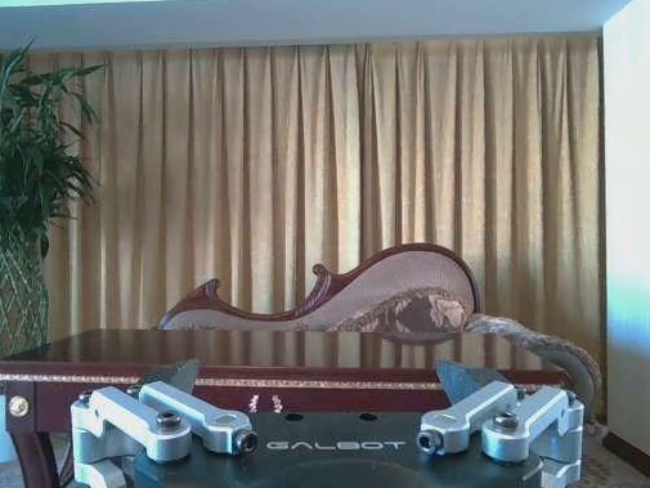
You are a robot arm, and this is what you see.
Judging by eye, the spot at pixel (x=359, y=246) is 3.15 m from the camera.
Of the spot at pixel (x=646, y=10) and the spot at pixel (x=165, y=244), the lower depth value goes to the spot at pixel (x=646, y=10).
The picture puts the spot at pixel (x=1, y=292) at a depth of 2.47 m.
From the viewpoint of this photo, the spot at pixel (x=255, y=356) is 1.13 m away.
